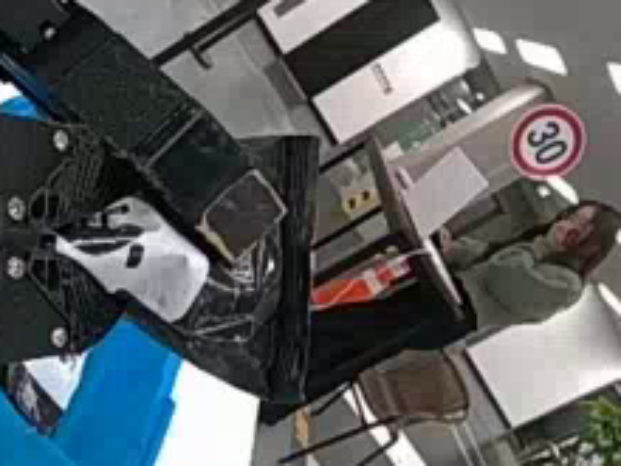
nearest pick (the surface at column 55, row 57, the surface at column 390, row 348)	surface at column 55, row 57
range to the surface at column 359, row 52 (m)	6.99
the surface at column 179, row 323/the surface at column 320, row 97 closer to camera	surface at column 179, row 323
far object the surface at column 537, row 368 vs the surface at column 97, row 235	surface at column 537, row 368
